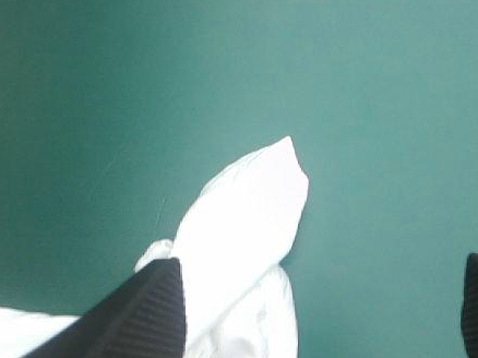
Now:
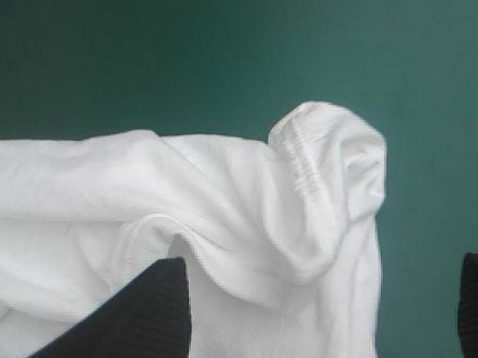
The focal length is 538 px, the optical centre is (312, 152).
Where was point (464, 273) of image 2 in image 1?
on the gripper
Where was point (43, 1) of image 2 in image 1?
out of view
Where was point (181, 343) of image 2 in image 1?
on the gripper
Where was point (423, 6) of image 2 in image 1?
out of view
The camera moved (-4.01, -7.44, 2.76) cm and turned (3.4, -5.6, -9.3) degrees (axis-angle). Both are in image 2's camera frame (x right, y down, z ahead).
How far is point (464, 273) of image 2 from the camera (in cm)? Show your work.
In image 1: it moves with the camera, so can't triangulate
Estimated depth ≈ 11.6 cm
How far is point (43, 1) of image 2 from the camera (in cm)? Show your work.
In image 1: out of view, so can't triangulate
Estimated depth ≈ 38.5 cm
